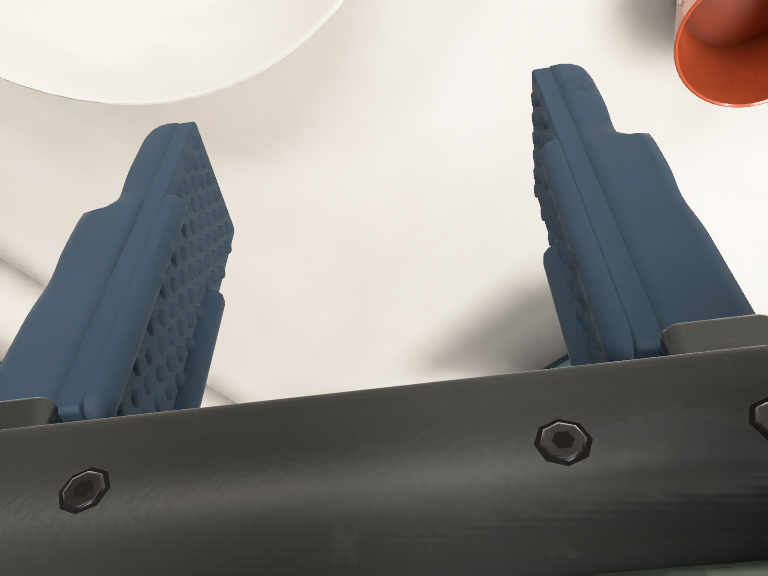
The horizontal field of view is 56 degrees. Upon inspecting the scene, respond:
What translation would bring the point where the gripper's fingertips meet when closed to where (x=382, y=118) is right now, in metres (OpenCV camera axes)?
(0.001, -0.102, 0.403)

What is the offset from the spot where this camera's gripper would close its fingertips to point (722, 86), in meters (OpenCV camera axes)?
(0.199, -0.089, 0.268)

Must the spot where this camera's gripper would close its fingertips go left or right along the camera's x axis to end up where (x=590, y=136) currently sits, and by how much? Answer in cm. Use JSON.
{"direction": "right", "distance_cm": 3.6}

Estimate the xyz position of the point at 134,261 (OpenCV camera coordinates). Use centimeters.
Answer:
(-3.8, -0.4, 11.1)

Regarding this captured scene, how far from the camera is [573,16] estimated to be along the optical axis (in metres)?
0.469

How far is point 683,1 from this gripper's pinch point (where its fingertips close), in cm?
32.9

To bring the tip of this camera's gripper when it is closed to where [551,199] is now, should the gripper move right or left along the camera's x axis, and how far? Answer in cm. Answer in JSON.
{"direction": "right", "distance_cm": 3.3}

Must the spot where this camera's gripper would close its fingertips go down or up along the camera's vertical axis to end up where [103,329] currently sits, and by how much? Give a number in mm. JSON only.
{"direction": "down", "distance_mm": 33}

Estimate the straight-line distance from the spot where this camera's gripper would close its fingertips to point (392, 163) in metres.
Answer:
0.435

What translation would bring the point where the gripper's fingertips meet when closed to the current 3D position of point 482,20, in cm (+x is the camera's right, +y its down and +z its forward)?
(6.9, -15.2, 33.4)

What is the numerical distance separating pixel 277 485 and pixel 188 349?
68 millimetres

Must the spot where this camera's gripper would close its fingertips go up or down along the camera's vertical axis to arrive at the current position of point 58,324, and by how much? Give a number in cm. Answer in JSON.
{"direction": "down", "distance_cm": 3.3}

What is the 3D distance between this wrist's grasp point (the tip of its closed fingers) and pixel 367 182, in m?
0.452

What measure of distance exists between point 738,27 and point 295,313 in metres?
0.460

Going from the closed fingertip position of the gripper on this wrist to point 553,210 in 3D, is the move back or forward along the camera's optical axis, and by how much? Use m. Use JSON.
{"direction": "back", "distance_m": 0.023}

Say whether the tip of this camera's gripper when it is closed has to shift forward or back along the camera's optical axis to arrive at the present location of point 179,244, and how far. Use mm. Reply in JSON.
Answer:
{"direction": "back", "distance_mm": 23}

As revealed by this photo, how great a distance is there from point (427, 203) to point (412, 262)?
6.8 cm

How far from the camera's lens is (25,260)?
0.779 m

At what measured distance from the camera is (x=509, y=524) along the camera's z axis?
0.186ft

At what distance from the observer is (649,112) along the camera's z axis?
0.500 m
